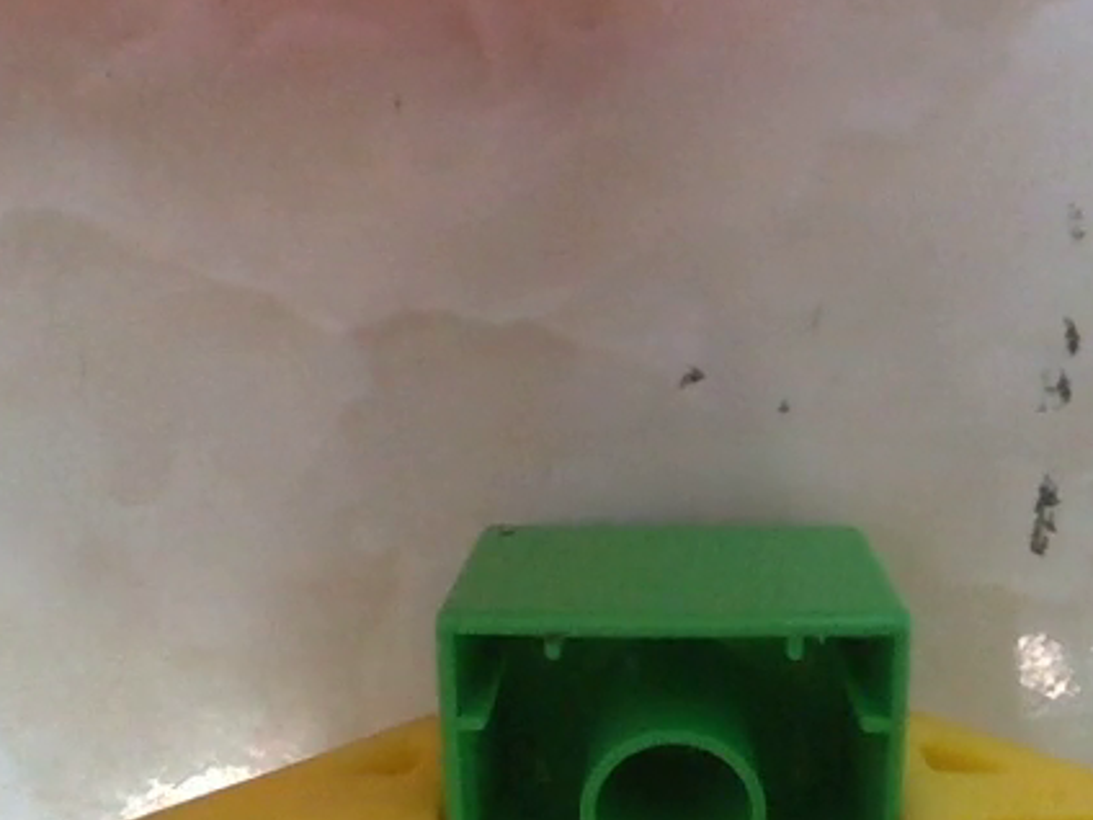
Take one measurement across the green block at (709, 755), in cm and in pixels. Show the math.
Actual size ≈ 3.2 cm
Endpoints: (447, 755), (900, 755)
Size in pixels = 900 - 447 = 453 px
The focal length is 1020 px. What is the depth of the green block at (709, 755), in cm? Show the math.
Depth = focal length · actual size / size in pixels = 1020 · 3.2 / 453 = 7.2 cm
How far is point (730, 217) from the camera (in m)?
0.085
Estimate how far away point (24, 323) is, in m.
0.087
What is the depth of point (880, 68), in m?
0.082
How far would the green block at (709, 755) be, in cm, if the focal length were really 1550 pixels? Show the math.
Depth = focal length · actual size / size in pixels = 1550 · 3.2 / 453 = 10.9 cm
